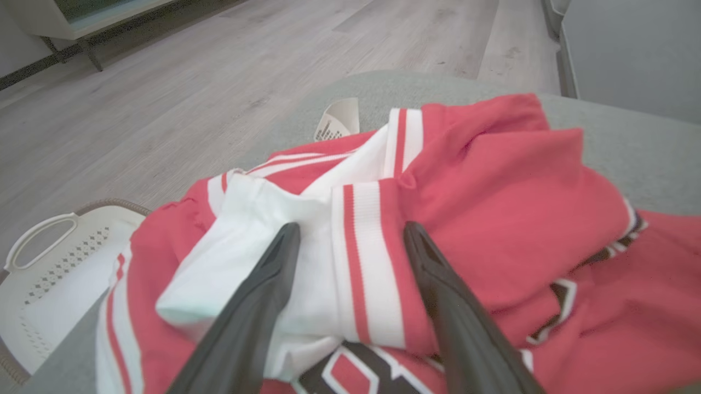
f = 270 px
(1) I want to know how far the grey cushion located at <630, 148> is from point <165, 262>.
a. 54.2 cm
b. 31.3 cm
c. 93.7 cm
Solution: b
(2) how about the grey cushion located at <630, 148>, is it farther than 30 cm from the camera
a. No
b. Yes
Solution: a
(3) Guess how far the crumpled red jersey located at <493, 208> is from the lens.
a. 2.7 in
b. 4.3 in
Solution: b
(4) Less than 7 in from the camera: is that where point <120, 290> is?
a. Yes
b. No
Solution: a
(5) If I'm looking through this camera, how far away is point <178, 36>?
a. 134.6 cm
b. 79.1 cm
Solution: a
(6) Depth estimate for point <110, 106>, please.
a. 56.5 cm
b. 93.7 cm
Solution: b
